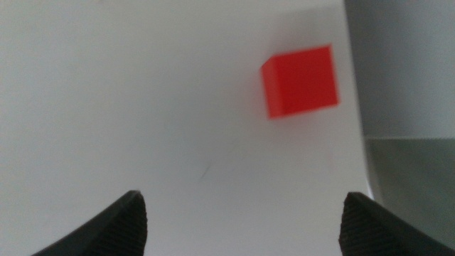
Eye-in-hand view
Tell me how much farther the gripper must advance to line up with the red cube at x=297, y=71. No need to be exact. 15 centimetres ahead.
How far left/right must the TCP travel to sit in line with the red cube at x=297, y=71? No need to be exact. From here, 5 centimetres right.
